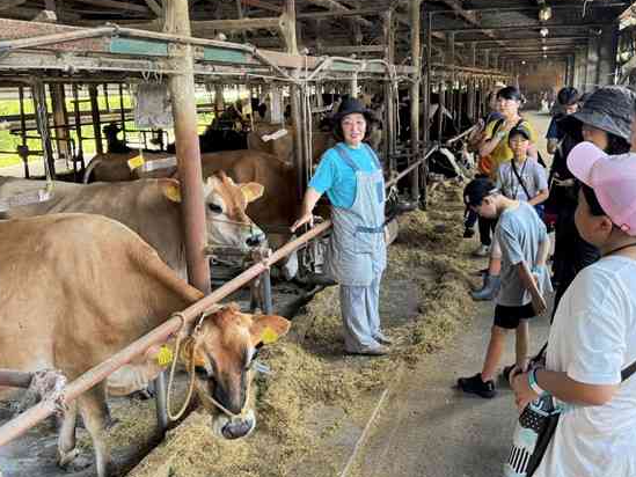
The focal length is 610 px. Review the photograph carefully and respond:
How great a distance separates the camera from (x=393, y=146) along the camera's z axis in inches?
333

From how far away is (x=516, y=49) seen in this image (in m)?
24.3

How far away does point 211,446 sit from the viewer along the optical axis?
363 centimetres

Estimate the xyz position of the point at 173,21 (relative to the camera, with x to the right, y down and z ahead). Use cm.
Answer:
(-74, -112, 326)

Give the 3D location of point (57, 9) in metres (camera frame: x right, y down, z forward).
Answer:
(-3.27, -2.88, 8.08)

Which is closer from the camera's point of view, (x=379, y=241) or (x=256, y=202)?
(x=379, y=241)

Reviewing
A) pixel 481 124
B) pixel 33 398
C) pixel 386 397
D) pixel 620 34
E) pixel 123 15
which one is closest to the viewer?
pixel 33 398

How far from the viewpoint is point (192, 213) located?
3.61 meters

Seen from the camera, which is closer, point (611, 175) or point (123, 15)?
point (611, 175)

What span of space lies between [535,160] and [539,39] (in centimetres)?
1570

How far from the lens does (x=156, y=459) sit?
3.39m

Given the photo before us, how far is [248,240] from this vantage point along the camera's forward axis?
494cm

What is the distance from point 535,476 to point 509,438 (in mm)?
1822

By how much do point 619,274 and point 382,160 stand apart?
7177 millimetres

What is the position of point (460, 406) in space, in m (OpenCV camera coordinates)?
(0.96, 1.14, 4.08)

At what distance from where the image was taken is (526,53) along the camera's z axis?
28736mm

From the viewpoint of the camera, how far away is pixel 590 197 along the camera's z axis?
5.98 feet

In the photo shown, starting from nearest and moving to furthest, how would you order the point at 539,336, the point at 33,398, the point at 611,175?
the point at 611,175 < the point at 33,398 < the point at 539,336

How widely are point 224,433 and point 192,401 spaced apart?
943mm

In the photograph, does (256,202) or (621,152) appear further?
(256,202)

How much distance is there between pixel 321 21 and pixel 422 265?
568 centimetres

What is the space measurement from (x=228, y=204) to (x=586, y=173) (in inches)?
138

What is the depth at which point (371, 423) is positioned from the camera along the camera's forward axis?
12.9 feet
